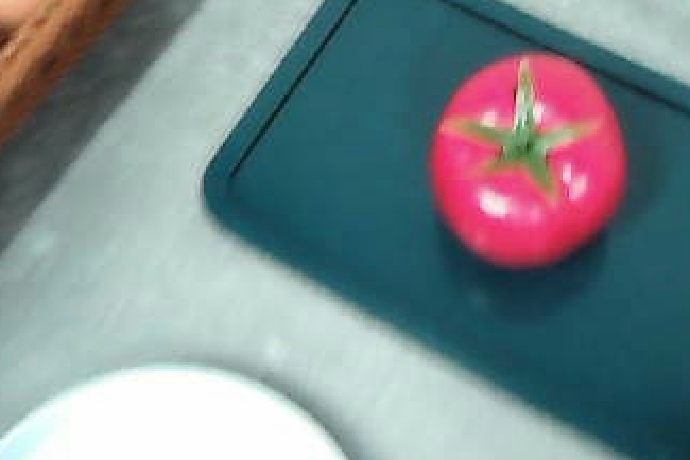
Operator: Suppose the tomato located at (527, 149) gets flicked horizontally so it leaves the picture as soon as possible. Does it go right or left?
Robot: right
Operator: If you faced the camera, which of your ears, left or right, would be farther from the tomato located at (527, 149)?
Robot: right
Operator: If a gripper is opened to exactly fit the tray located at (669, 340) and then used on the tomato located at (527, 149), would the opening be too wide or too narrow?
Robot: too wide
Operator: Suppose the tomato located at (527, 149) gets the label 'smaller item' and the tray located at (669, 340) gets 'larger item'. Is that labeling mistaken?
Robot: no
